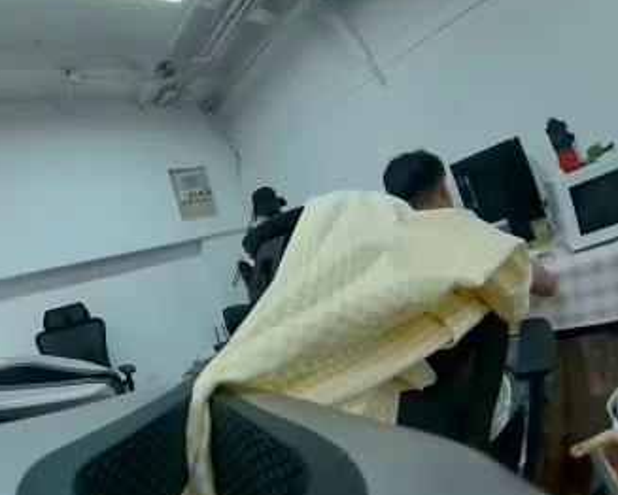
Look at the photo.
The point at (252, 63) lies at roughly 267 centimeters from the camera.
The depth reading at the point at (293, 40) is 239 centimeters.
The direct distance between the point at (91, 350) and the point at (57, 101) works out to 231 centimeters.
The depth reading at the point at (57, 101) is 177 centimeters.
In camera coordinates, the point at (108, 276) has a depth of 197 centimeters.
